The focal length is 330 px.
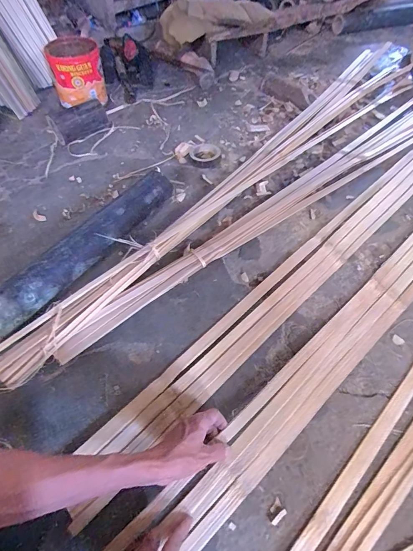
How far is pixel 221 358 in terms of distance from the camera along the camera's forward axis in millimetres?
593

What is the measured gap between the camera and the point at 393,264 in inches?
28.17

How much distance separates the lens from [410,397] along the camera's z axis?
0.57 metres

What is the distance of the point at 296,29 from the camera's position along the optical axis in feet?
4.26

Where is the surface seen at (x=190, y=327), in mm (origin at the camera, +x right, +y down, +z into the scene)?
(-30, 97, 624)

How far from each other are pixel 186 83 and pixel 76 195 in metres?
0.59

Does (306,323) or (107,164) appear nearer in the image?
(306,323)

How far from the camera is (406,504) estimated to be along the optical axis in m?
0.48

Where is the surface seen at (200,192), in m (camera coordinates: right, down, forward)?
(-0.016, -0.212, 0.839)

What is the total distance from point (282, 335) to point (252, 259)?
18.3 cm

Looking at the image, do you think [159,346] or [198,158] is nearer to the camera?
[159,346]

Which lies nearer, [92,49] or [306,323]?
[306,323]

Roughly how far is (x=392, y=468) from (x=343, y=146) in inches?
31.76

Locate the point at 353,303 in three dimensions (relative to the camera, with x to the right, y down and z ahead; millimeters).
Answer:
(290, 54, 657)

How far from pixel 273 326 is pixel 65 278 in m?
0.41

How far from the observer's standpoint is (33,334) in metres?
0.57

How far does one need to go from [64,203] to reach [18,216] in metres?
0.11

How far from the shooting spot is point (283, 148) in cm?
88.0

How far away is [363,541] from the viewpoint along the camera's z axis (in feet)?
1.49

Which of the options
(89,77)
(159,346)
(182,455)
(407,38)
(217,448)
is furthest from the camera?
(407,38)

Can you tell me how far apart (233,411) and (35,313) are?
1.256 feet

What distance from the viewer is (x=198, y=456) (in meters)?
0.44

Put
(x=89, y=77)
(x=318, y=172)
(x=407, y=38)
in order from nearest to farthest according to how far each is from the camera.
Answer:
(x=318, y=172) → (x=89, y=77) → (x=407, y=38)
